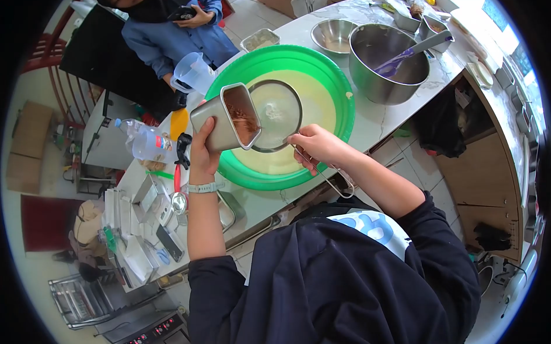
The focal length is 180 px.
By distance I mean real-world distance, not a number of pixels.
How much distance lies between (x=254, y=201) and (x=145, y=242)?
2.037 feet

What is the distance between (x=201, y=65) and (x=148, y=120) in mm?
1472

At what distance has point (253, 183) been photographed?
0.379 m

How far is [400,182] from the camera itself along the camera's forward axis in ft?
0.833

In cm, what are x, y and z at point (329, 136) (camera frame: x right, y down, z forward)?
(8.9, -5.8, 28.3)

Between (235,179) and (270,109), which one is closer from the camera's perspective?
(235,179)

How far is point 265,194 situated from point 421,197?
397 mm

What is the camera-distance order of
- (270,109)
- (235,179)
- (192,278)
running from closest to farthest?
(192,278) → (235,179) → (270,109)

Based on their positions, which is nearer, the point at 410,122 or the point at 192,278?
the point at 192,278

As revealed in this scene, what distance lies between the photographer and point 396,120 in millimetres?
425

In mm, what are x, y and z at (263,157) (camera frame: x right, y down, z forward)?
(-30, -37, 458)

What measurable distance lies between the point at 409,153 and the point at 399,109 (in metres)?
0.867

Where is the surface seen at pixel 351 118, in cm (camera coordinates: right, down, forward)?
(15.9, -11.3, 34.0)

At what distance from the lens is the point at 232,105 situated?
36.4 cm

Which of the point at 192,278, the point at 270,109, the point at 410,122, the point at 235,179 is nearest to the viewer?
the point at 192,278

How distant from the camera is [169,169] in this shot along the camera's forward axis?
2.021ft

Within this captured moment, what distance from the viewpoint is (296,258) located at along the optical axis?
196 mm

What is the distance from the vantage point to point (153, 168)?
0.607 m

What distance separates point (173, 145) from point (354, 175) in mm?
607

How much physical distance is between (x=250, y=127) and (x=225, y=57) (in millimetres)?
545

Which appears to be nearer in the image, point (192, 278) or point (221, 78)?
point (192, 278)

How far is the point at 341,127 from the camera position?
1.196 feet

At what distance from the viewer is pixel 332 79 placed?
1.232ft
